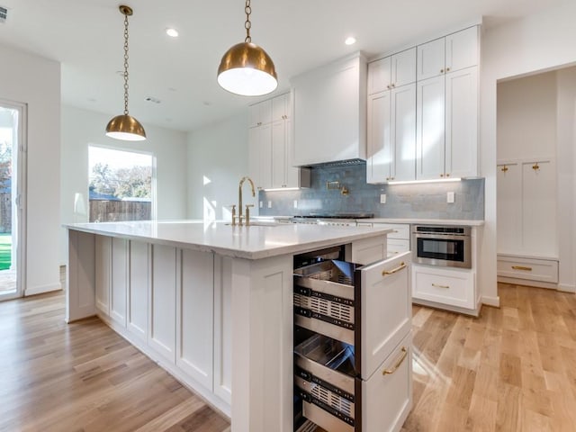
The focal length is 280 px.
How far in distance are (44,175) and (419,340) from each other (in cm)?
443

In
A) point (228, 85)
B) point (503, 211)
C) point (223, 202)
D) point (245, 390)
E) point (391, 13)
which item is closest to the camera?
point (245, 390)

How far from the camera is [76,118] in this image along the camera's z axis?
5.01 m

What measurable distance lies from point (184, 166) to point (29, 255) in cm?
379

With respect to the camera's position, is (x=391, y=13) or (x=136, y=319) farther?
(x=391, y=13)

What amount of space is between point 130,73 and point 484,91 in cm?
432

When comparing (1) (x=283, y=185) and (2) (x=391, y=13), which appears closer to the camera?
(2) (x=391, y=13)

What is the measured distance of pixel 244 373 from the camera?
102 centimetres

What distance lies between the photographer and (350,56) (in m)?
3.39

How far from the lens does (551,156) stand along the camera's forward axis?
3.66 m

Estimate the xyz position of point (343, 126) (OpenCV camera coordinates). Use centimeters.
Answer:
(69, -111, 349)

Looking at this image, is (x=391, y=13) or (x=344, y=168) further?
(x=344, y=168)

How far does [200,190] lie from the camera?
21.0 feet

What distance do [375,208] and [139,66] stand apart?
360cm

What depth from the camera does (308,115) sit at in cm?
382

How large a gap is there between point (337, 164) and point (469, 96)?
1623mm

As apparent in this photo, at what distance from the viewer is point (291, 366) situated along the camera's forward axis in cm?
117

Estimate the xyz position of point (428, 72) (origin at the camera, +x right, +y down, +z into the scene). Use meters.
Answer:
(1.51, -1.54, 3.02)

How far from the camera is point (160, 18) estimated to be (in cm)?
272

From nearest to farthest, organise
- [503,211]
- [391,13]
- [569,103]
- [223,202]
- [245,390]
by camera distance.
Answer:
[245,390] → [391,13] → [569,103] → [503,211] → [223,202]

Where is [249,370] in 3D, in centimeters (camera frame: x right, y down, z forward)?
(-14, 55, 100)

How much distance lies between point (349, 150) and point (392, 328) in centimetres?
260

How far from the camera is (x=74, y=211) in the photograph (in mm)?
4984
